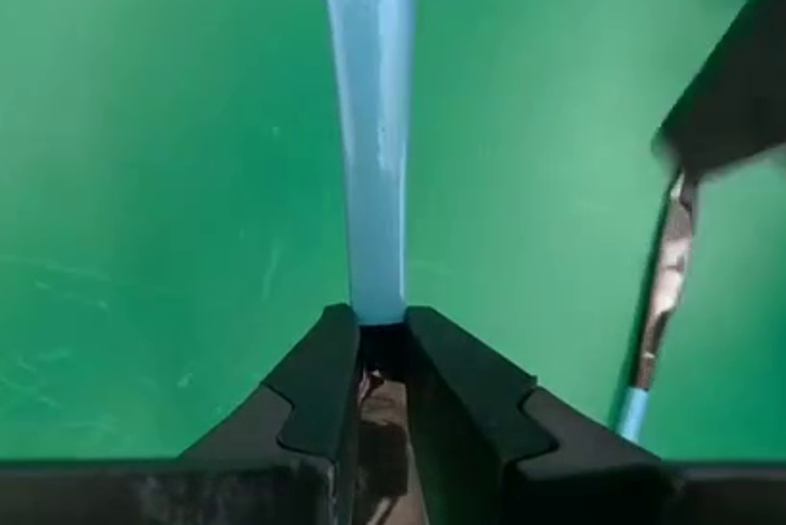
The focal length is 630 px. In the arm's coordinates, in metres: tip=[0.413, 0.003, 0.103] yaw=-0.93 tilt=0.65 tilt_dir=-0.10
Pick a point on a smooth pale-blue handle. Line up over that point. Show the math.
Smooth pale-blue handle: at (366, 95)
Spot straight below the gripper: (215, 325)
Gap right in the picture ≈ -0.012 m (as if seen from straight overhead; perspective puts the point's pixel right of the landing spot)
Gap up in the picture ≈ 0.039 m
Picture right, in the arm's axes = (cos(yaw), sin(yaw)) = (cos(-0.93), sin(-0.93)) = (0.598, -0.802)
Picture up, in the arm's axes = (-sin(yaw), cos(yaw)) = (0.802, 0.598)
Move = gap right × picture right + gap up × picture up = -0.012 × (0.598, -0.802) + 0.039 × (0.802, 0.598) = (0.024, 0.033) m
Target = tip + move = (0.413, 0.003) + (0.024, 0.033) = (0.437, 0.036) m
Length of the move = √(0.024² + 0.033²) = 0.041 m
Lined up before moving (within 0.02 m)? 0.041 ≥ 0.02, so no
